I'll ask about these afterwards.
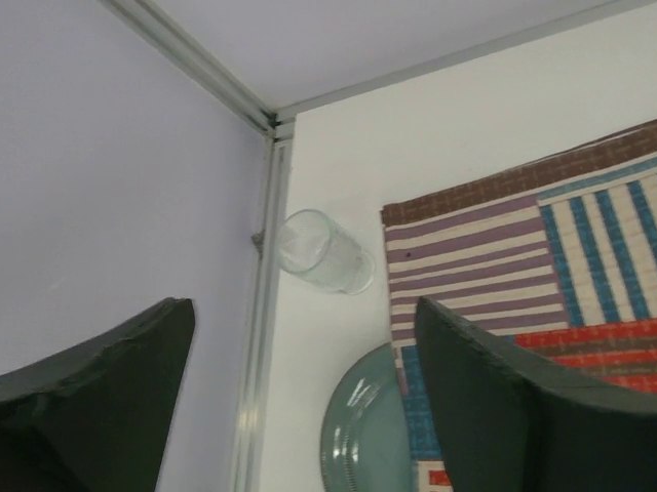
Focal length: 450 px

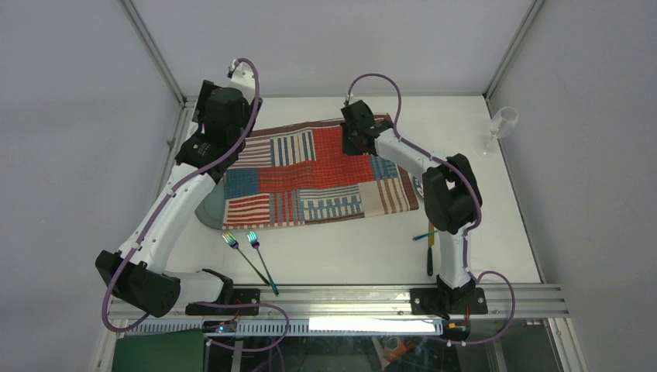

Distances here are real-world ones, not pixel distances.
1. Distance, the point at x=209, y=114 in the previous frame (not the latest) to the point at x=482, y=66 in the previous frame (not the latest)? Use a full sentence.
The vector from the point at x=209, y=114 in the previous frame (not the latest) to the point at x=482, y=66 in the previous frame (not the latest) has a length of 35.9cm.
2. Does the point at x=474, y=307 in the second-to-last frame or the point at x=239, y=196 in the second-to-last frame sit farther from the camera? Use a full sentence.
For the point at x=474, y=307 in the second-to-last frame versus the point at x=239, y=196 in the second-to-last frame, the deeper object is the point at x=239, y=196 in the second-to-last frame.
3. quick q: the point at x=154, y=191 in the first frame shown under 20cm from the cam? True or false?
False.
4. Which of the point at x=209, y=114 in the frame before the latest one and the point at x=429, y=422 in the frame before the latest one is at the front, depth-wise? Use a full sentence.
The nearer to the camera, of the point at x=209, y=114 in the frame before the latest one and the point at x=429, y=422 in the frame before the latest one, is the point at x=429, y=422 in the frame before the latest one.
